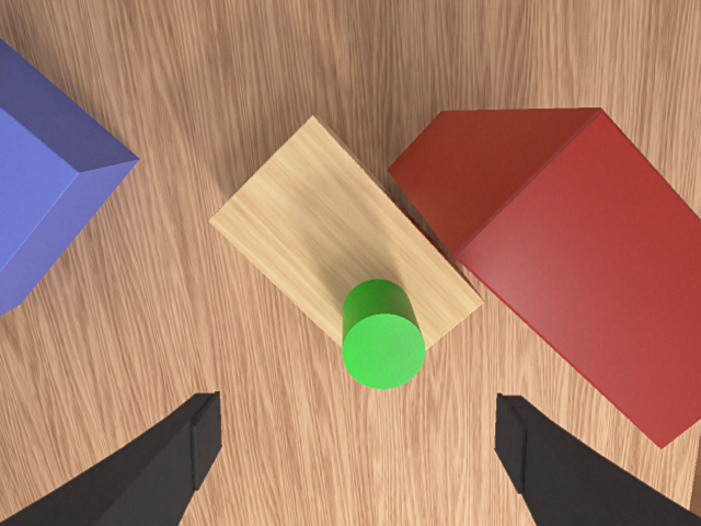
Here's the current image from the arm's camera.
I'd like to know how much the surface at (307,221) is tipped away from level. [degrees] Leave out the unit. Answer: 0
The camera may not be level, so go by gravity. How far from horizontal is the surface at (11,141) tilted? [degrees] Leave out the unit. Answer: 0
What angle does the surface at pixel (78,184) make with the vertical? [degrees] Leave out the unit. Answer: 0
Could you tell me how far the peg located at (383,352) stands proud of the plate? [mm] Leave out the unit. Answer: 51
